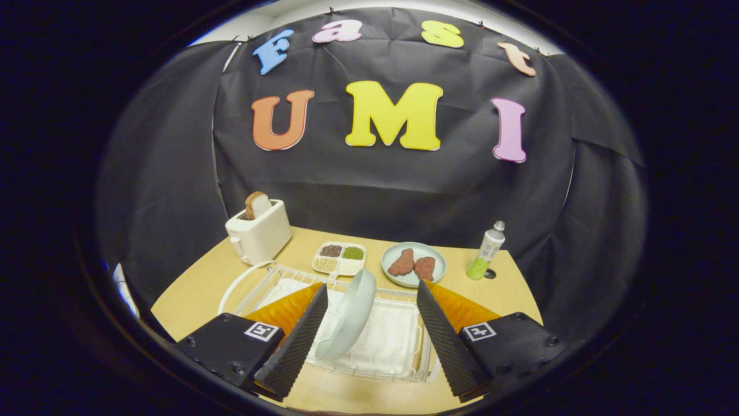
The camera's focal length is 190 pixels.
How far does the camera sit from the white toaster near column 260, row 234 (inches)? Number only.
18
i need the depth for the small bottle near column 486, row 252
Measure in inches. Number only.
17
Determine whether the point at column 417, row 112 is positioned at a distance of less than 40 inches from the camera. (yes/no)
Yes
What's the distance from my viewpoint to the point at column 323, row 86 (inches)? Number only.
20
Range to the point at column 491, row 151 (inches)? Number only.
22
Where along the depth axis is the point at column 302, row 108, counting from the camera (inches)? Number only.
22
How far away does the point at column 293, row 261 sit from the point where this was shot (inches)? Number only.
20
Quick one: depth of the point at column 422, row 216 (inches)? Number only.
28
